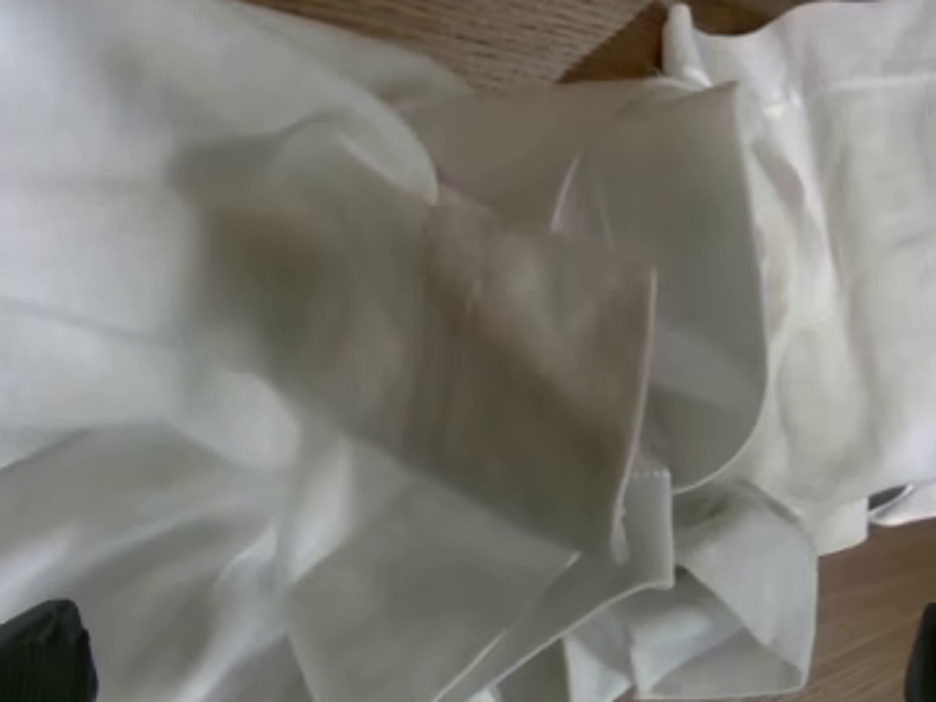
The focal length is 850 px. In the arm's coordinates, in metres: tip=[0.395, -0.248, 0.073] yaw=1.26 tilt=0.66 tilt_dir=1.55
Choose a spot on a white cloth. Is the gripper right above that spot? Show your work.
White cloth: pixel (207, 330)
Going straight down, the gripper lands at: (260, 439)
Error right in the picture ≈ -0.007 m
Error up in the picture ≈ 0.021 m
Picture right, in the arm's axes = (cos(yaw), sin(yaw)) = (cos(1.26), sin(1.26)) = (0.306, 0.952)
Picture up, in the arm's axes = (-sin(yaw), cos(yaw)) = (-0.952, 0.306)
Move = error right × picture right + error up × picture up = -0.007 × (0.306, 0.952) + 0.021 × (-0.952, 0.306) = (-0.022, 0.000) m
New position = tip + move = (0.395, -0.248) + (-0.022, 0.000) = (0.373, -0.248) m
Distance to move = √((-0.022)² + 0.000²) = 0.022 m
Lined up (within 0.02 m)? 0.022 ≥ 0.02, so no
